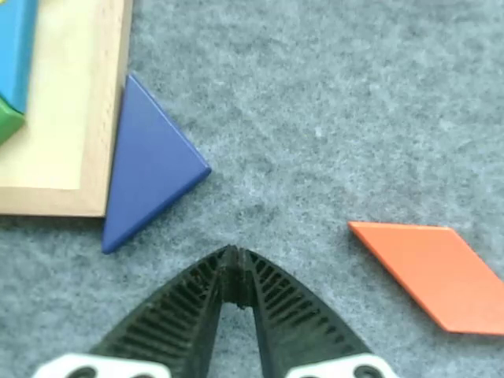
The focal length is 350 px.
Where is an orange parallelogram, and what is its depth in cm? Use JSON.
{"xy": [433, 272], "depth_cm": 12.4}
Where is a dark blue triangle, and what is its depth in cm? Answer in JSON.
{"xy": [142, 165], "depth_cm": 12.6}
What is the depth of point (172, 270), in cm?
13.1
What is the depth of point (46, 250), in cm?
13.0
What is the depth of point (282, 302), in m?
0.10
